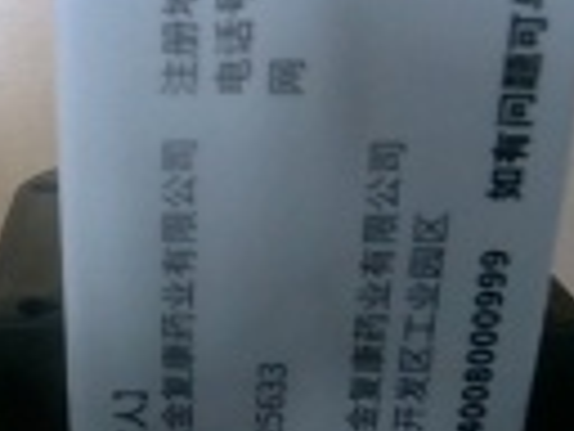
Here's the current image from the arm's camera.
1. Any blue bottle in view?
nope
2. If I'm looking through this camera, how far away is the medicine box near 316,42? Answer in metres.
0.060 m
